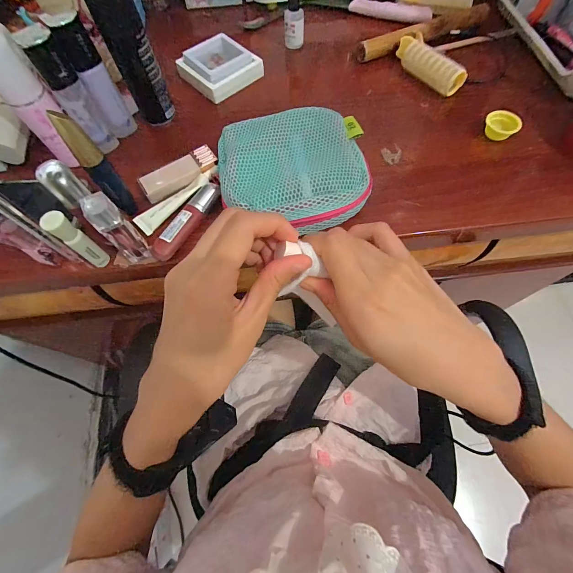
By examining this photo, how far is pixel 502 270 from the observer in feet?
1.558

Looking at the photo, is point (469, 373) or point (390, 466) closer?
point (469, 373)

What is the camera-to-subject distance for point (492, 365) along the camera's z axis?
0.676 feet

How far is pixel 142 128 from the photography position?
1.306 feet

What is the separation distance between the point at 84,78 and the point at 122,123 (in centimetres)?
5.9

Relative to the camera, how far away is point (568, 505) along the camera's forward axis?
0.244 metres

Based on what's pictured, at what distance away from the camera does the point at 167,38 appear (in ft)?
1.689

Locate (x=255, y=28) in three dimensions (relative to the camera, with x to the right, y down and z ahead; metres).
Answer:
(-0.051, -0.429, 0.506)

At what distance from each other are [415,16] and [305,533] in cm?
65.1

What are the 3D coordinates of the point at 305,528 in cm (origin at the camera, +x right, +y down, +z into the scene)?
(1.4, 18.2, 22.8)

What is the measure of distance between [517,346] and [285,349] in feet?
1.020

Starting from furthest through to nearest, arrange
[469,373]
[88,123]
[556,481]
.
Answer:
[88,123]
[556,481]
[469,373]

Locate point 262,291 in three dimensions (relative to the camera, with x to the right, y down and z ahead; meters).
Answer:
(-0.014, 0.003, 0.180)

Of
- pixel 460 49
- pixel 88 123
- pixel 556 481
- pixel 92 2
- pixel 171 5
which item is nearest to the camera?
pixel 556 481

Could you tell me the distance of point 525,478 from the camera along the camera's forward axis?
10.97 inches

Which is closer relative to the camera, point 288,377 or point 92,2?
point 92,2

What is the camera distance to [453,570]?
0.201 m

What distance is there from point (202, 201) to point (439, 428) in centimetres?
55.3

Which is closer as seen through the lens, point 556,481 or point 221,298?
point 221,298

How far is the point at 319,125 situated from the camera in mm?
331

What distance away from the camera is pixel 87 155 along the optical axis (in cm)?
26.6

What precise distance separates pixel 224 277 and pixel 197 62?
15.62 inches

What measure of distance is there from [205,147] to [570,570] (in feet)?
1.590
